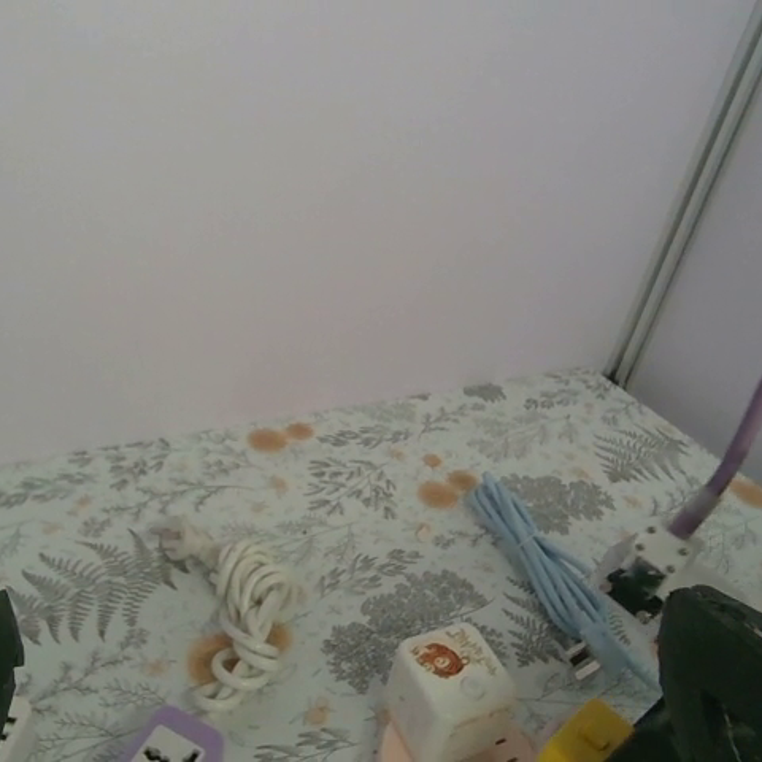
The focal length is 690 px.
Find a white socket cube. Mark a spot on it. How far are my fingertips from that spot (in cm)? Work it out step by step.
Where the fingertips would meet: at (333, 627), depth ≈ 9.5 cm
White socket cube: at (450, 686), depth ≈ 39.3 cm
Ahead = object depth - fingertip depth = 39.3 - 9.5 = 29.8 cm
Right of the fingertips ≈ 7.3 cm
Down from the fingertips ≈ 14.2 cm
Straight-line distance = √(ahead² + right² + down²) = √(29.8² + 7.3² + 14.2²) = 33.8 cm
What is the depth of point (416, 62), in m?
0.590
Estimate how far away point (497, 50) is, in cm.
61.9
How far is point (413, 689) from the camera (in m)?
0.399
